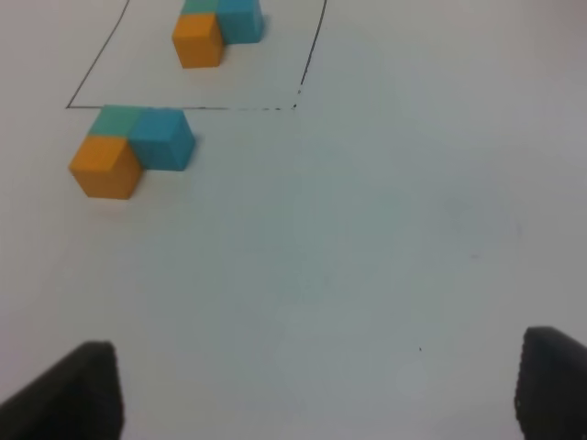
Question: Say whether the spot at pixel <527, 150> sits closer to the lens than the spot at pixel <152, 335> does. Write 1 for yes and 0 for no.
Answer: 0

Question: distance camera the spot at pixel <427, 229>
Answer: roughly 40.8 centimeters

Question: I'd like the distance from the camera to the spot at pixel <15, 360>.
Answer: roughly 38.1 centimeters

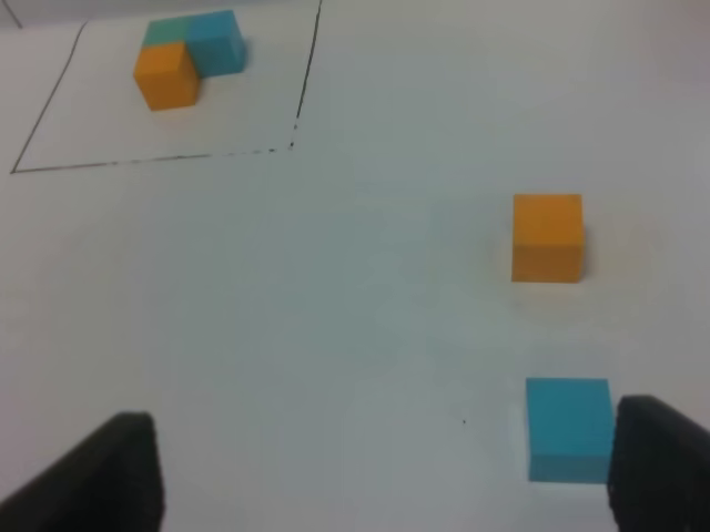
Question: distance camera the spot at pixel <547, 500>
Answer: roughly 32.6 centimeters

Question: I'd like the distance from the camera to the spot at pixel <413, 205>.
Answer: roughly 45.3 centimeters

